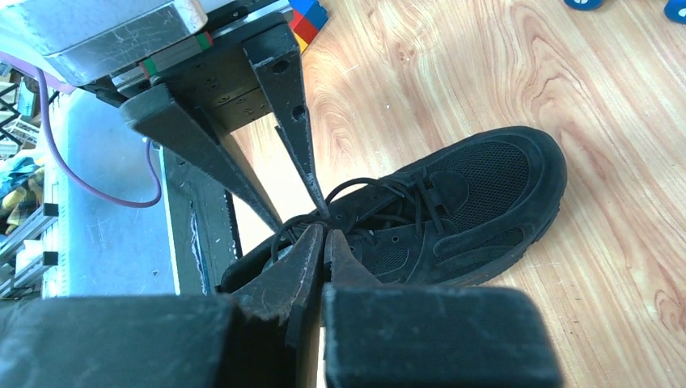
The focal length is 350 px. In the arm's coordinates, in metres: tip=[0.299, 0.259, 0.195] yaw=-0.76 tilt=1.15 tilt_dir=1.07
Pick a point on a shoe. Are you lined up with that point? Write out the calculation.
Shoe: pixel (442, 222)
Spot straight below the gripper: (409, 245)
Gap right in the image ≈ 0.022 m
Gap up in the image ≈ 0.014 m
Image right, in the arm's axes = (cos(yaw), sin(yaw)) = (cos(-0.76), sin(-0.76)) = (0.725, -0.689)
Image up, in the arm's axes = (-sin(yaw), cos(yaw)) = (0.689, 0.725)
Move = gap right * image right + gap up * image up = 0.022 * (0.725, -0.689) + 0.014 * (0.689, 0.725) = (0.026, -0.005) m
Goal = tip + move = (0.299, 0.259) + (0.026, -0.005) = (0.325, 0.254) m
Distance to move = sqrt(0.026^2 + (-0.005)^2) = 0.026 m
Lined up (within 0.02 m)? 0.026 >= 0.02, so no
